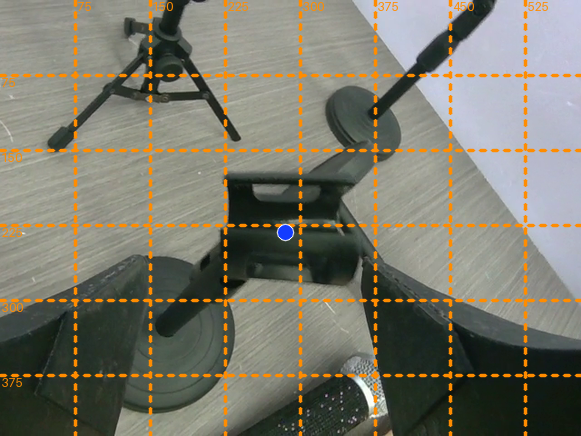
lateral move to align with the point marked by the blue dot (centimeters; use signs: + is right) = 1.1
